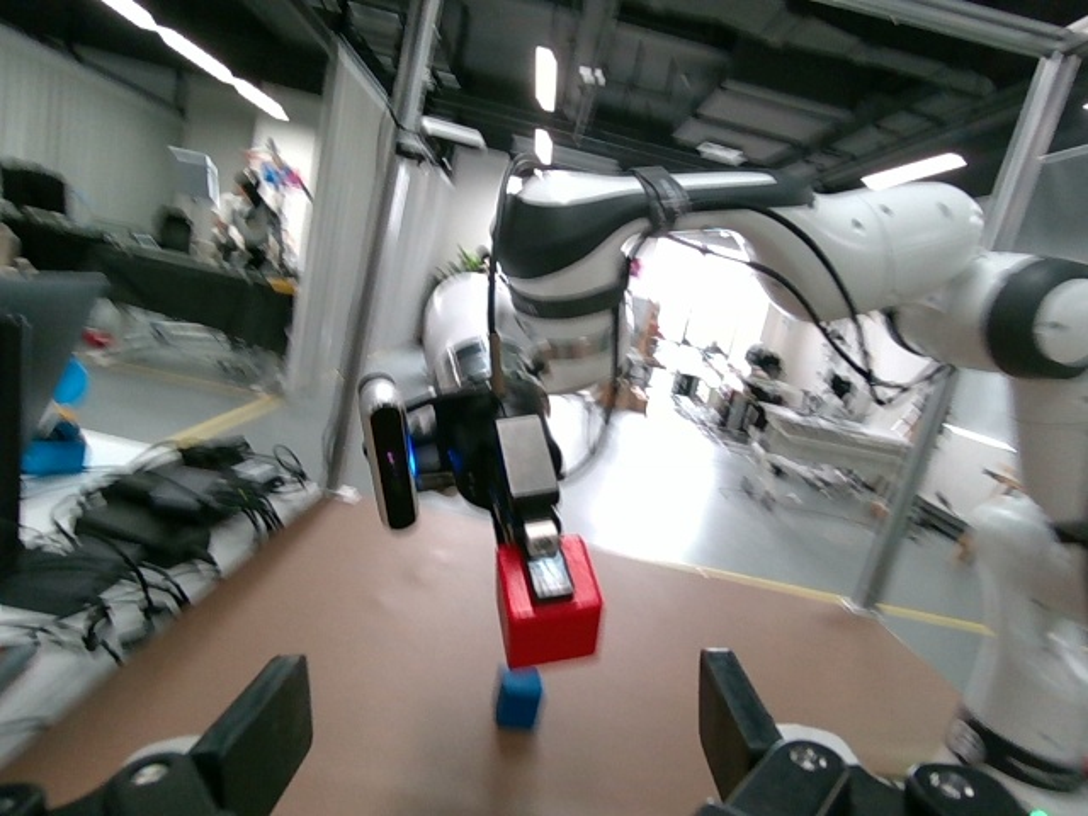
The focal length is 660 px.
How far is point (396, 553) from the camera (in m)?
1.178
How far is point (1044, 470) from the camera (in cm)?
61.7
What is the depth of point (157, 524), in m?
1.010
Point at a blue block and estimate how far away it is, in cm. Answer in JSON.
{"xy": [519, 697], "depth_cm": 76.7}
